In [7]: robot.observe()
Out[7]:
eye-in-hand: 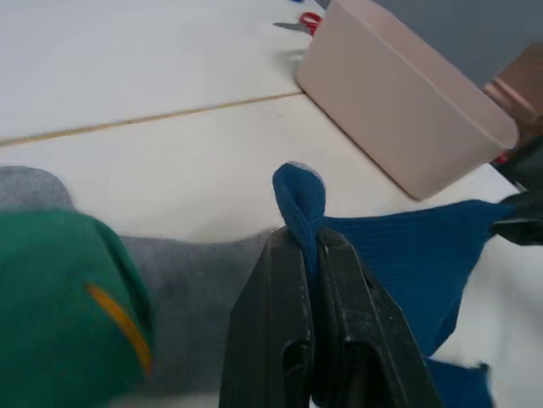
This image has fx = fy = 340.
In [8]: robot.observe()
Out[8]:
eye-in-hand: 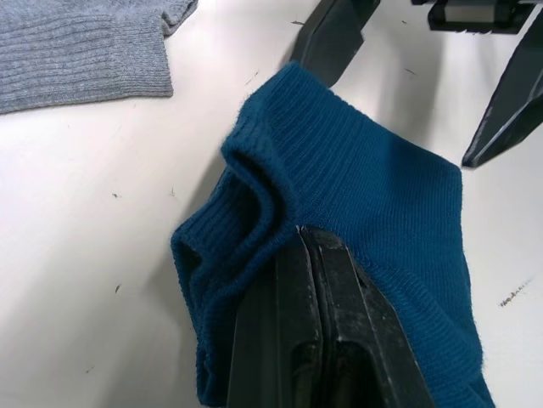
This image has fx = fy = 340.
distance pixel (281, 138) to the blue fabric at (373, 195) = 39 millimetres
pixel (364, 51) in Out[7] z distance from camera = 343 millimetres
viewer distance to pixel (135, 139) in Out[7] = 240 millimetres
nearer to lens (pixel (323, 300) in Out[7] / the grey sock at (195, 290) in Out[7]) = pixel (323, 300) in Out[7]
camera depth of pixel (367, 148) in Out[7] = 384 millimetres
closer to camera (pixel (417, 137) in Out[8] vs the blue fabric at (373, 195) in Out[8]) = the blue fabric at (373, 195) in Out[8]
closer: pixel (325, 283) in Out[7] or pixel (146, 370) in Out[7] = pixel (325, 283) in Out[7]
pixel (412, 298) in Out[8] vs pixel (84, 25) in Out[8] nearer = pixel (412, 298) in Out[8]
